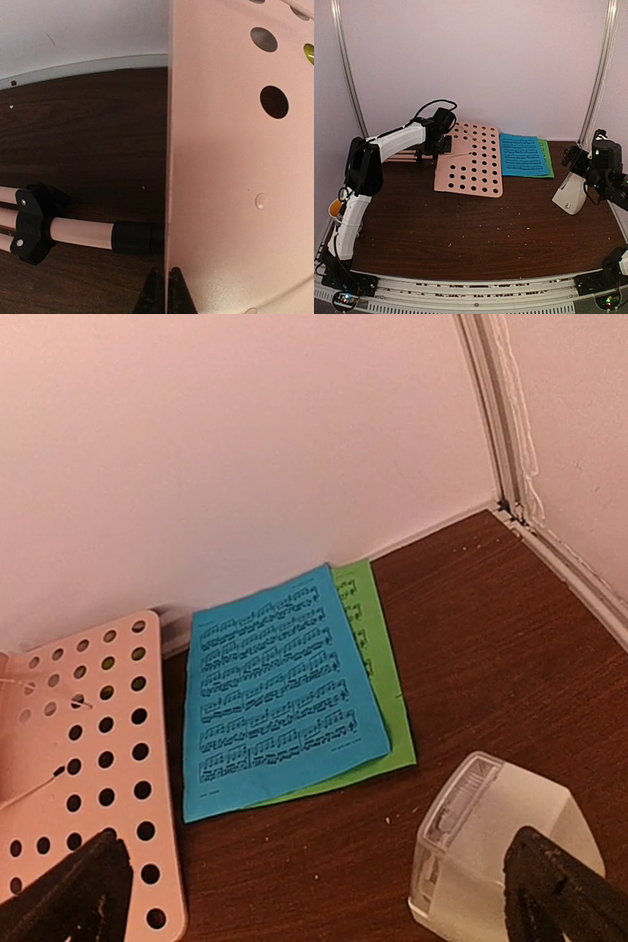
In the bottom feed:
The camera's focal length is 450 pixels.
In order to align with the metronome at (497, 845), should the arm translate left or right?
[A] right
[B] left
A

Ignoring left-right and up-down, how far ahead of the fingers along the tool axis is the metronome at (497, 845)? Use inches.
0.5 in

